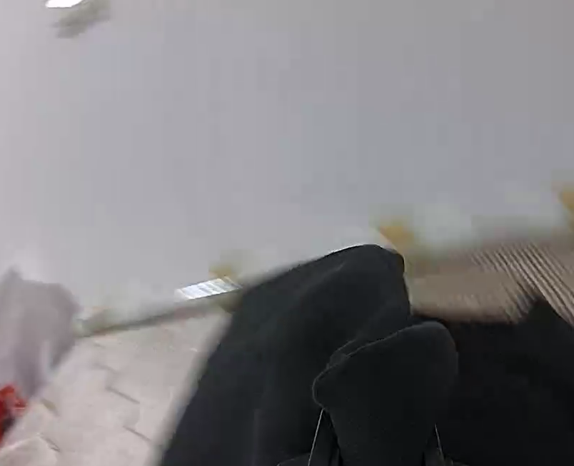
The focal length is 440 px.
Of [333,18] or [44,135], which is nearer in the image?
[333,18]

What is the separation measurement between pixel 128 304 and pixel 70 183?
22.3 centimetres

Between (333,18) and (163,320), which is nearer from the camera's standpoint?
(333,18)

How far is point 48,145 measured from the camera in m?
0.655

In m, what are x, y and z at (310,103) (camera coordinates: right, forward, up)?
(0.025, 0.559, 0.170)

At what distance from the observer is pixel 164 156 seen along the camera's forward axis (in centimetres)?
62.0

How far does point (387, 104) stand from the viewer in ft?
1.772

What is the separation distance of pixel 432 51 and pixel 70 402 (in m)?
0.647

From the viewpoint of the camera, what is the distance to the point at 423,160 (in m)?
0.551

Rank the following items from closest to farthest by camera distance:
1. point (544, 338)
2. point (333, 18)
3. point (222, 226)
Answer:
1. point (544, 338)
2. point (333, 18)
3. point (222, 226)

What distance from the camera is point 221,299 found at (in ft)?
2.068

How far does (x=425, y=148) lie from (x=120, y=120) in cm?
43.8

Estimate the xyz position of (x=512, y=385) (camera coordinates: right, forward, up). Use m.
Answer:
(0.166, 0.279, -0.110)

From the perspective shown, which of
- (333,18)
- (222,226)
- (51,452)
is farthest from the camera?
(222,226)

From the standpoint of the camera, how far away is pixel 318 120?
1.847ft

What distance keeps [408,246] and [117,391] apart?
419 millimetres

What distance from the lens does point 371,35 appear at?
514mm

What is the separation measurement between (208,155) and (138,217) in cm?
15.1

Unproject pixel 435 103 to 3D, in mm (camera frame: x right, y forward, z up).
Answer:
(182, 527, 172)

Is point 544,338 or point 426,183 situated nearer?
point 544,338

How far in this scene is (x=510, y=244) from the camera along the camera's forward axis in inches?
19.93

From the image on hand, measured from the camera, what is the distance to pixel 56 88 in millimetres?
620

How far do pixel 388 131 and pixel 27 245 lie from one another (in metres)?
0.638
